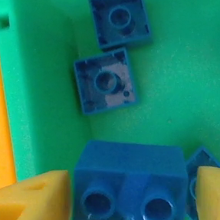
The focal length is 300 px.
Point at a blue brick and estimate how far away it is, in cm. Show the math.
Location: (129, 189)
Endpoints: (74, 197), (186, 199)
Span in pixels = sqrt((186 - 74)**2 + (199 - 197)**2) = 112 px
Actual span ~ 3.3 cm
Depth = focal length * actual span / span in pixels = 300 * 3.3 / 112 = 8.8 cm
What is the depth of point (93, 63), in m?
0.17
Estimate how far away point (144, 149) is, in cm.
10.1
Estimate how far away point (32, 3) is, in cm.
14.2
